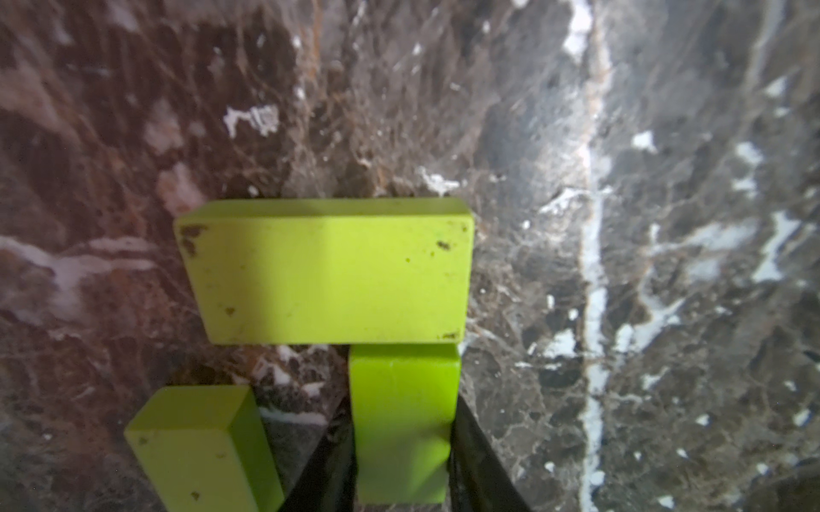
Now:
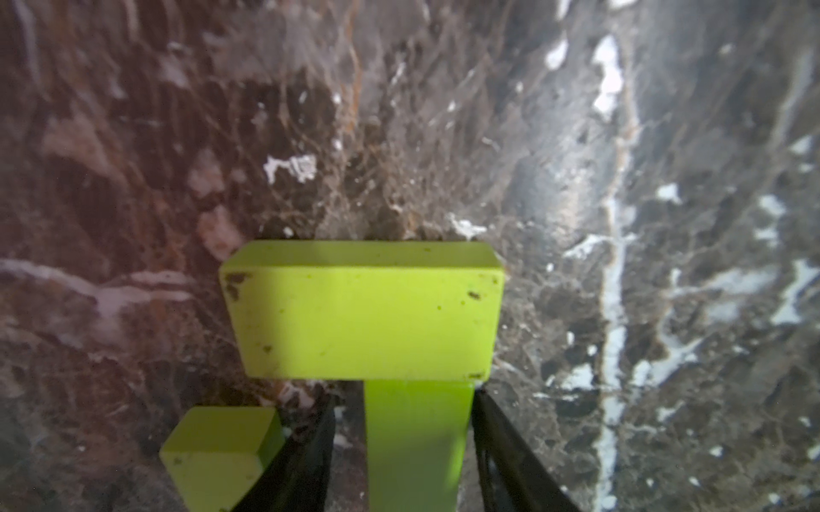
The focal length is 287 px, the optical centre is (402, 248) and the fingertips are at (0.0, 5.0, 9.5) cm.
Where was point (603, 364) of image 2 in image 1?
[585, 329]
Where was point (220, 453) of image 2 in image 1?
[189, 429]
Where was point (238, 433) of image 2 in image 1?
[207, 409]
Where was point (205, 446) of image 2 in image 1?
[173, 424]
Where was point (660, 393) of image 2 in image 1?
[643, 359]
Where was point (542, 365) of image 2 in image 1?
[523, 331]
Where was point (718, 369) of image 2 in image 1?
[702, 332]
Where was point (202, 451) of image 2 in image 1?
[169, 428]
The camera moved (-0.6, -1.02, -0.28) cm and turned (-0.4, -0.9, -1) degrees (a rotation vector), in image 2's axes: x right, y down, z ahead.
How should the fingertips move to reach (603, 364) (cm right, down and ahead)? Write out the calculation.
In image 1: (585, 329)
Lens distortion: small
Corrected for the turn = (585, 329) rotated by (0.4, 0.9, 1) degrees = (590, 331)
Disparity in y = 331 - 364 = -33 px
Pixels from centre = 331 - 248 = 83 px
Depth = (focal length * move down - pixels from centre * move ahead) / disparity = (287 * (-1.02) - 83 * (-0.28)) / (-33) = (-292.74 - (-23.24)) / (-33) = -269.5 / (-33) = 8.2 cm
Right of the camera: about 5.7 cm
Down from the camera: about 3.1 cm
From the fingertips = (right, down, depth) - fingertips = (5.7, 3.1, 8.2) - (0.0, 5.0, 9.5) = (5.7, -1.9, -1.3) cm
Between the fingers? no
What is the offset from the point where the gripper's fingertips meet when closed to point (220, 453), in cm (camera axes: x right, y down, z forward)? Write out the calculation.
In image 1: (189, 429)
Lens distortion: small, but non-square pixels can throw off triangulation
Depth by eye: about 8.4 cm
Right of the camera: about -5.4 cm
Down from the camera: about 5.7 cm
From the fingertips = (right, down, depth) - fingertips = (-5.4, 5.7, 8.4) - (0.0, 5.0, 9.5) = (-5.4, 0.7, -1.1) cm
Between the fingers? no
